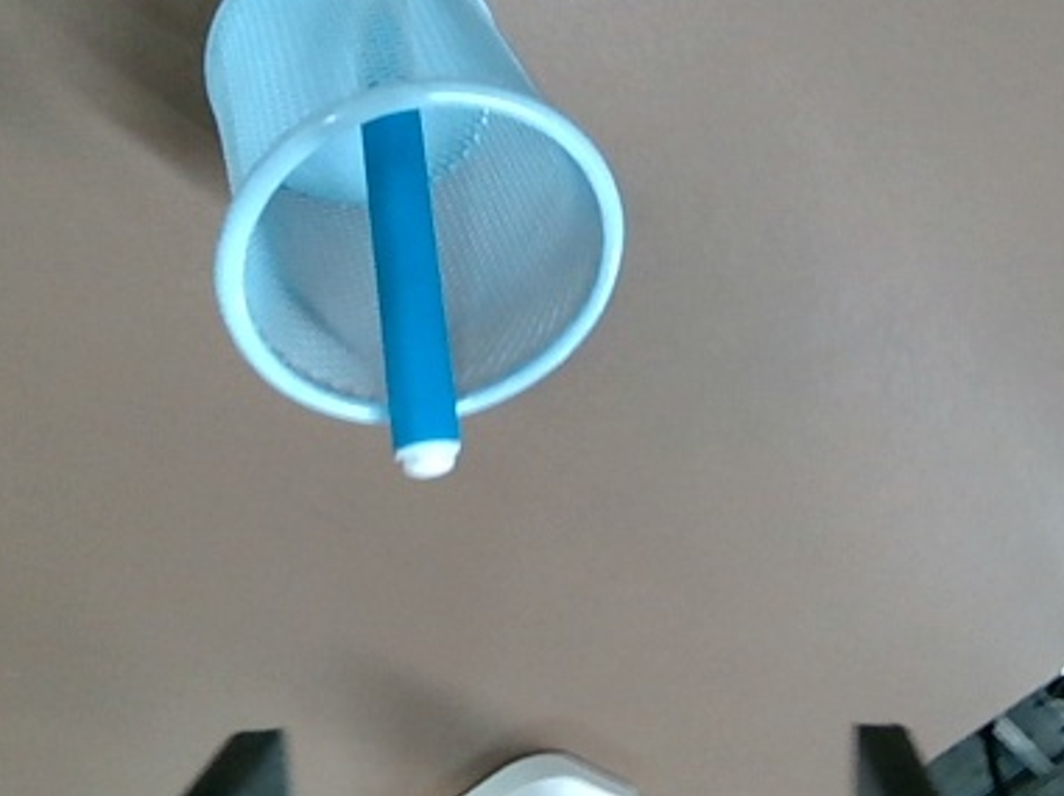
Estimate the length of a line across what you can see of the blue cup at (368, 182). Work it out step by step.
Real size ≈ 12.2 cm
Opposite edges: (216, 21), (548, 371)
Size in the image = √((548 - 216)² + (371 - 21)²) = 482 px
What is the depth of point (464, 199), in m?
0.306
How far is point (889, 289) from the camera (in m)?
0.430
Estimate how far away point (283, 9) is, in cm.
25.6
